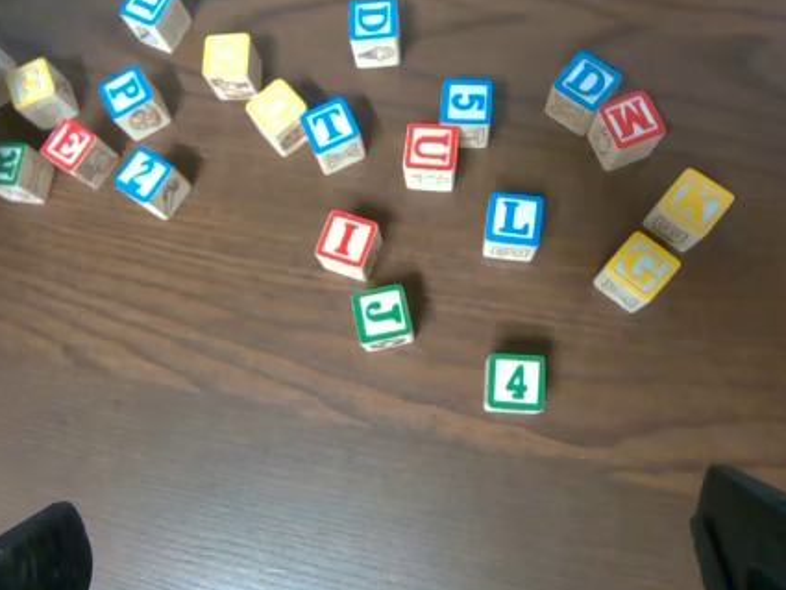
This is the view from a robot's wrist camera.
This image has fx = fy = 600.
**Say how far the tool tip is from the block @ column 638, row 272. A rough figure will do.**
approximately 280 mm

